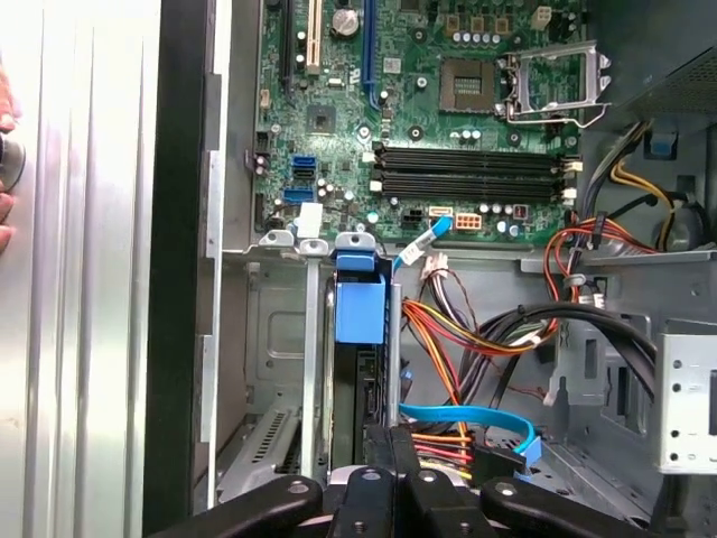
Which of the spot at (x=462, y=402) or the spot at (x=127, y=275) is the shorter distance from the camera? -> spot at (x=462, y=402)
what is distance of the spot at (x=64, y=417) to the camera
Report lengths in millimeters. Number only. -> 349
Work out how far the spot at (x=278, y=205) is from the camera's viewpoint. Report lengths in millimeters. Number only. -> 330
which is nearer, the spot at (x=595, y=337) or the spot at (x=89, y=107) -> spot at (x=595, y=337)
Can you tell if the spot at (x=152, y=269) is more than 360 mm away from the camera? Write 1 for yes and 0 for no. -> 0
